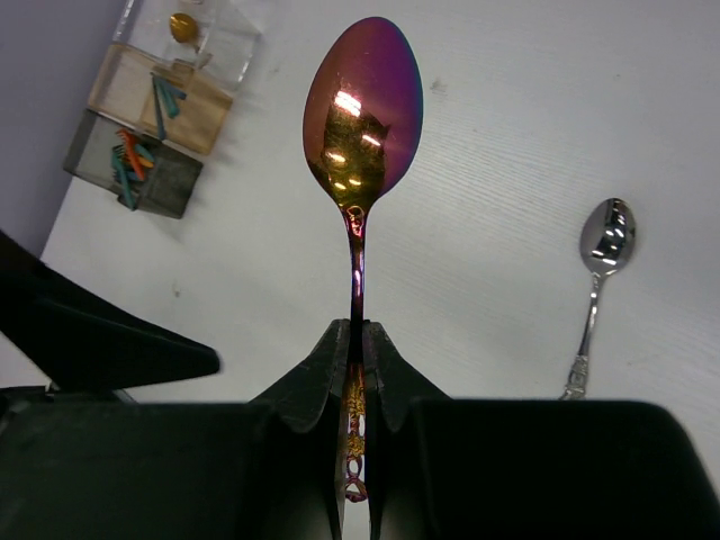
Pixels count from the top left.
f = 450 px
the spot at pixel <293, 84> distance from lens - 47.1 cm
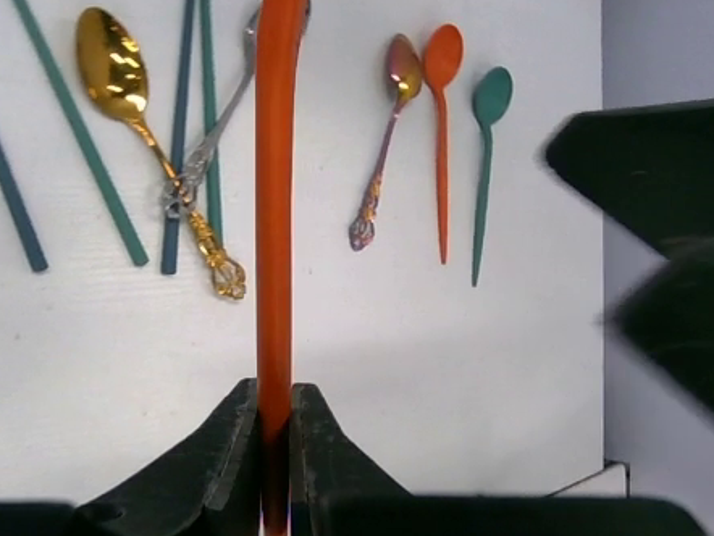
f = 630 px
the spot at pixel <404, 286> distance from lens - 46.7 cm
